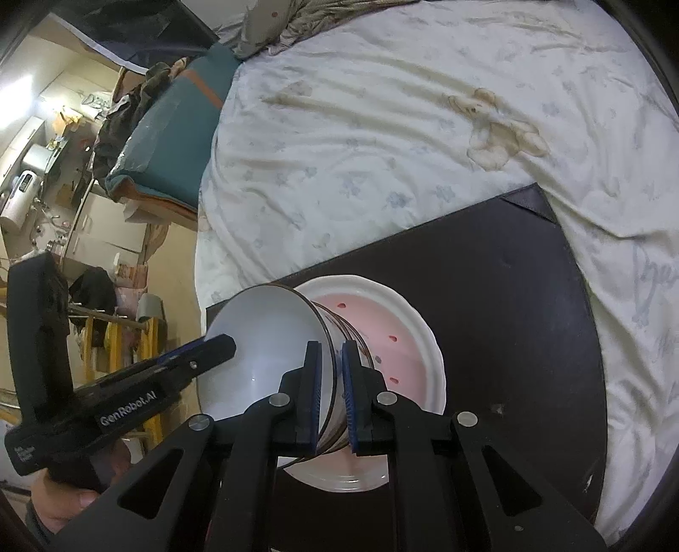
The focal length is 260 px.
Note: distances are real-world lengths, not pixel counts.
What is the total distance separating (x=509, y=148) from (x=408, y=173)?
126 mm

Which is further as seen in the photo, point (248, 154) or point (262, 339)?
point (248, 154)

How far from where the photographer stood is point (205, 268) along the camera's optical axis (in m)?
0.423

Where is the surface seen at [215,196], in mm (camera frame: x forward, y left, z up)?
(452, 218, 166)

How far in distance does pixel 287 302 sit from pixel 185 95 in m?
0.710

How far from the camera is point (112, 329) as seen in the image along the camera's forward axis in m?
1.187

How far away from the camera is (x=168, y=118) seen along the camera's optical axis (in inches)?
17.06

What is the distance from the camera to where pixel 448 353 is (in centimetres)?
20.3

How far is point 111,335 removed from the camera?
1.176 metres

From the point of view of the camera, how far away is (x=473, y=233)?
21.7 centimetres

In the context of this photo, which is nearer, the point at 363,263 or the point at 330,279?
the point at 330,279

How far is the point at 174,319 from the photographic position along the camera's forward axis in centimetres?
139.1

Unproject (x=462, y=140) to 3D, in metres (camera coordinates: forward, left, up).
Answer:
(0.242, -0.155, 0.165)

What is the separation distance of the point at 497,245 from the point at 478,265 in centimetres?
2.7

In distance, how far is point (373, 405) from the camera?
0.077 metres

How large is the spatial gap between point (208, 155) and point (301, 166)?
0.352 metres

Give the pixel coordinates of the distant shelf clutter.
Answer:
(37, 178)
